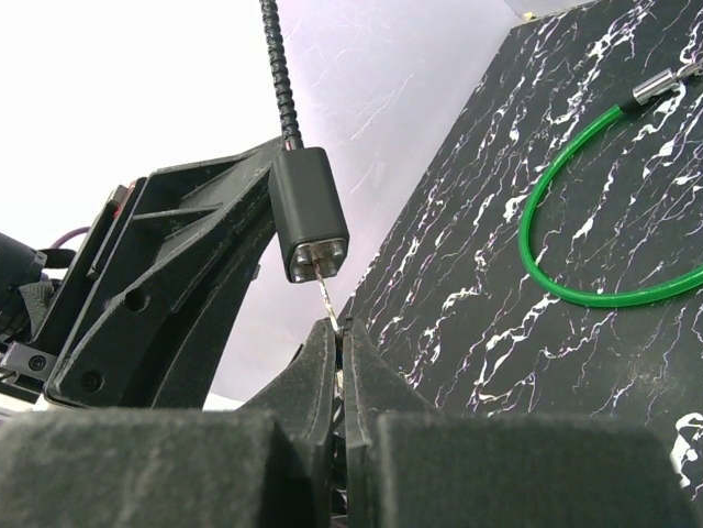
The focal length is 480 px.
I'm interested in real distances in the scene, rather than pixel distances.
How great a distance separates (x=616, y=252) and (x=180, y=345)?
17.61 inches

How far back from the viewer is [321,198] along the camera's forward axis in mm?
144

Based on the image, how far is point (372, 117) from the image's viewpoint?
2.774 feet

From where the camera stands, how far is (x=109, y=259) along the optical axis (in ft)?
0.619

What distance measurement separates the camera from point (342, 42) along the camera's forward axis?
0.794 metres

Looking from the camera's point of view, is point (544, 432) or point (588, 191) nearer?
point (544, 432)

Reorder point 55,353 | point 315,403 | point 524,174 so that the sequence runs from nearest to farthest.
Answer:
point 315,403
point 55,353
point 524,174

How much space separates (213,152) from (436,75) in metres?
0.424

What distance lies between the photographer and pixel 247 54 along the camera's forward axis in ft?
2.443

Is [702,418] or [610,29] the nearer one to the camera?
[702,418]

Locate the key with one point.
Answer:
[326,295]

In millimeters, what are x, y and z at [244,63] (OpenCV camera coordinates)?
(-168, -314, 746)

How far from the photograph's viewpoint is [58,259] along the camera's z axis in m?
0.248

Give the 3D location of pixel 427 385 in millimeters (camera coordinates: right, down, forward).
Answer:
(96, 153, 599)

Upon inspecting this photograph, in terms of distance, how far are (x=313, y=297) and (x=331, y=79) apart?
0.384m

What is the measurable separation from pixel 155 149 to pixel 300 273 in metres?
0.673

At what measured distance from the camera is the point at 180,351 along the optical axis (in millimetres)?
186

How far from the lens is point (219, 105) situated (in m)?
0.748

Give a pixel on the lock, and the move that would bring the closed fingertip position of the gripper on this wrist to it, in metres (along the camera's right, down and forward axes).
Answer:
[308,215], offset (-0.003, -0.033, -0.009)
